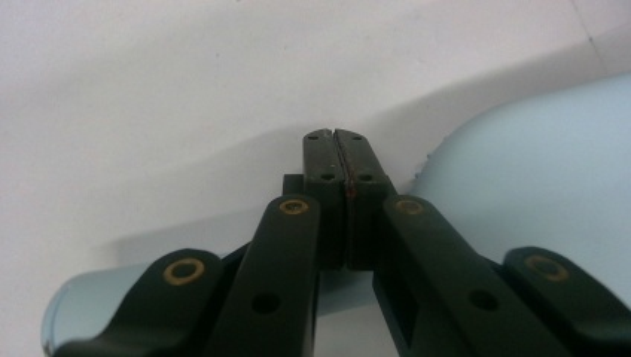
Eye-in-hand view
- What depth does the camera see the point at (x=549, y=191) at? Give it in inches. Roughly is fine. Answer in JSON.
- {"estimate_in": 4}
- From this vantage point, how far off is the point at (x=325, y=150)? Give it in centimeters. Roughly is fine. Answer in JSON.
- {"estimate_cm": 10}
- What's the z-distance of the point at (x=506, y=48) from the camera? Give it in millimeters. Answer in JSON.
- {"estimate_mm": 116}
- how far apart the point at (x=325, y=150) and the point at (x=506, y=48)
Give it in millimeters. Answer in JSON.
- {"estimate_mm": 78}
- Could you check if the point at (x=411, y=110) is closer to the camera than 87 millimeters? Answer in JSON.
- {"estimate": false}
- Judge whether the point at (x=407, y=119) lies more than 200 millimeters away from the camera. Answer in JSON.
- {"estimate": false}
